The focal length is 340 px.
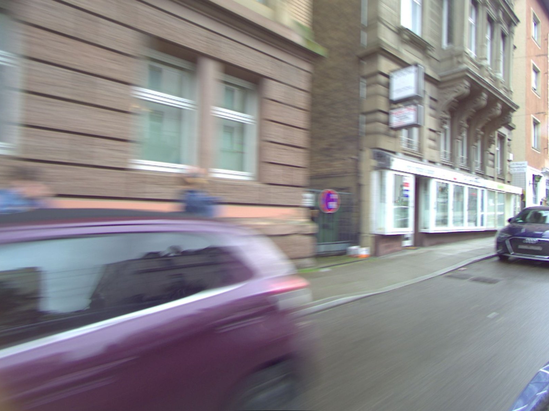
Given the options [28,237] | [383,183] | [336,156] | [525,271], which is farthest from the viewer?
[336,156]

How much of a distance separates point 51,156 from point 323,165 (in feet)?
25.6

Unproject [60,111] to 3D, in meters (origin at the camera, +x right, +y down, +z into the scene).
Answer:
(-2.72, -1.15, 4.34)

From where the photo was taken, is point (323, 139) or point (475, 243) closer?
point (323, 139)

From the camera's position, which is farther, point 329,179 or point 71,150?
point 329,179

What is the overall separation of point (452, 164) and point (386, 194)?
5.11 m

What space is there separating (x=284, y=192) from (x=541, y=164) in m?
21.3

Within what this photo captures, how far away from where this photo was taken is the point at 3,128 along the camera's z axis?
4.31m

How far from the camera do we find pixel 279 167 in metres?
6.75

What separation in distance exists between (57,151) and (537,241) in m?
9.74

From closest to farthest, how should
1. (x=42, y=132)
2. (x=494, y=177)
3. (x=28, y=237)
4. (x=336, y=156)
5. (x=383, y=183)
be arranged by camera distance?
(x=28, y=237) → (x=42, y=132) → (x=383, y=183) → (x=336, y=156) → (x=494, y=177)

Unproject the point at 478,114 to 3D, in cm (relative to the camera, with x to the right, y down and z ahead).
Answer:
(812, -349, 1341)

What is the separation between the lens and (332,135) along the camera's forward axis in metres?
10.5

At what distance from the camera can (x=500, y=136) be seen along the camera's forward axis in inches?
646

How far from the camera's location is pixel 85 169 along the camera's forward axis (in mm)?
4532

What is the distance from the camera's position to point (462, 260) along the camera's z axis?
8.38m

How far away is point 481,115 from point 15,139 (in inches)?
584

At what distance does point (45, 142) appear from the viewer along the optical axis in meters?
4.23

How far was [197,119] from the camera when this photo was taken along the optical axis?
590cm

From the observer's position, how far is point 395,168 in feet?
29.5

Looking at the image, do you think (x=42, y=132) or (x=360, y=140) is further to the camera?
(x=360, y=140)

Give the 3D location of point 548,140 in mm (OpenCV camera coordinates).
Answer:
(17712, -4035, 21795)

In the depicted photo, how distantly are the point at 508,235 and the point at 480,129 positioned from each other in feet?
21.0
